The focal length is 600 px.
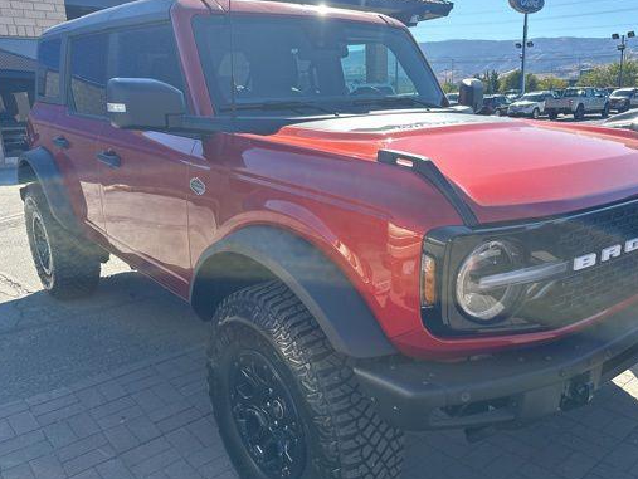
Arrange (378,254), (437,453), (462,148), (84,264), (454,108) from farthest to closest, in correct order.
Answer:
(84,264)
(454,108)
(437,453)
(462,148)
(378,254)

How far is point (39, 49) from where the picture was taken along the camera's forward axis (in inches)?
196

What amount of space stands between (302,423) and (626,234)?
4.60 feet

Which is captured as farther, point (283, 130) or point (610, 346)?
point (283, 130)

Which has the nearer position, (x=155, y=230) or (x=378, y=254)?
(x=378, y=254)

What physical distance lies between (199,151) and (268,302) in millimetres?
900

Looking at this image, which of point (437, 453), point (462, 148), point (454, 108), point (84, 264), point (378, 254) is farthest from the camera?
point (84, 264)

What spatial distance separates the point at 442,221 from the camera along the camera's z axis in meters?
1.82

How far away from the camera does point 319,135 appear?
2.47m

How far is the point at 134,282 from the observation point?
5.62 m

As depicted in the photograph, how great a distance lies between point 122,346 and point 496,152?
9.92ft

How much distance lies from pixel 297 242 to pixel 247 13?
60.9 inches

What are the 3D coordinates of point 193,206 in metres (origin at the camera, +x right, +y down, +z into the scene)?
(-0.60, -0.15, 2.87)

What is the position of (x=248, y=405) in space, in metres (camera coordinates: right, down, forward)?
(-0.30, 0.70, 2.51)

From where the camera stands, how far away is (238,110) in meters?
2.88

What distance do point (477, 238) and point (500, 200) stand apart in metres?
0.16

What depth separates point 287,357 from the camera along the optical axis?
2133 millimetres

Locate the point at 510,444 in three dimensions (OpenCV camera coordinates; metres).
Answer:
(0.97, 1.04, 2.95)

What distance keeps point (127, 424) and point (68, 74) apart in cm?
257

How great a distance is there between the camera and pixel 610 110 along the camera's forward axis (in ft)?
118

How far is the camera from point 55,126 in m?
4.41

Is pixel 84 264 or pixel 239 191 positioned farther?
pixel 84 264

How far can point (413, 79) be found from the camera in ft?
12.2
